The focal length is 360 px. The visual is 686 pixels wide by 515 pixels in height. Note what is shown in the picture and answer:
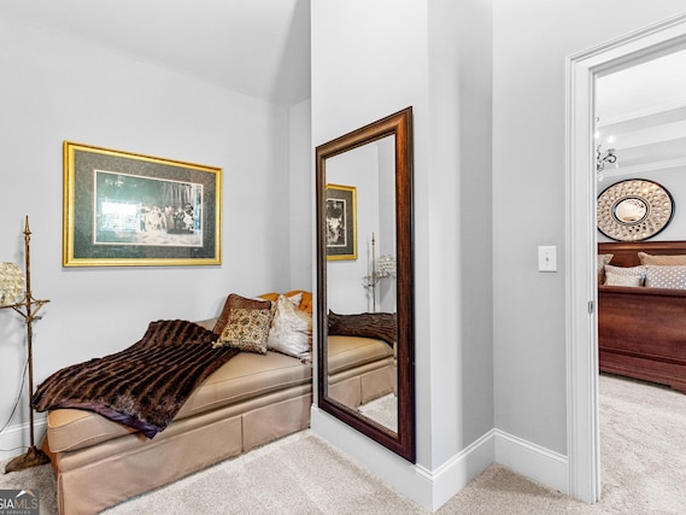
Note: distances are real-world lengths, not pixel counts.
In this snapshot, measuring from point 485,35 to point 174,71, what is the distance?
7.37 ft

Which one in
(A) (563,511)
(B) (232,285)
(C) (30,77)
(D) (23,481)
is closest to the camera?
(A) (563,511)

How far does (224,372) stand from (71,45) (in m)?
2.33

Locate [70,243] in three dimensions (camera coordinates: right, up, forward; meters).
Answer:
(-1.75, 0.09, 2.34)

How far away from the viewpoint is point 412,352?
169cm

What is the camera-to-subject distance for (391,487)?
5.82 ft

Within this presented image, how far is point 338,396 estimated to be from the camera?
7.12 ft

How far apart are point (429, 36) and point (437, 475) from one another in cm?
196

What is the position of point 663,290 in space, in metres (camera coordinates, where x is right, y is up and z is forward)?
(2.71, -0.28, 2.99)

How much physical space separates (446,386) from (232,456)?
1280 mm

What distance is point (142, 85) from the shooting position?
2.64 m

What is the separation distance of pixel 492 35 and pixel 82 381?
9.36 ft

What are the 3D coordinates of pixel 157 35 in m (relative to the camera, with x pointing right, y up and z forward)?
(-1.25, 1.49, 2.43)

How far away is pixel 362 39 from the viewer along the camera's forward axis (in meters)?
1.92

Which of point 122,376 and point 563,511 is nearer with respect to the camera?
point 563,511

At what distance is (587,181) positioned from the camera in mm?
1609

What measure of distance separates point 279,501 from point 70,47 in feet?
9.78

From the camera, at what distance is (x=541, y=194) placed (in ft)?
5.81

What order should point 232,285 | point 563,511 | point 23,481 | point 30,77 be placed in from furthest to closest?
point 232,285 > point 30,77 > point 23,481 > point 563,511

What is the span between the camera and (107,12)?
223cm

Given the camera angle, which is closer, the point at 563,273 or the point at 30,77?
the point at 563,273

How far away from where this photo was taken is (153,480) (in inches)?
70.1

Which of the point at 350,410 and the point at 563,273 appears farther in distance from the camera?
the point at 350,410
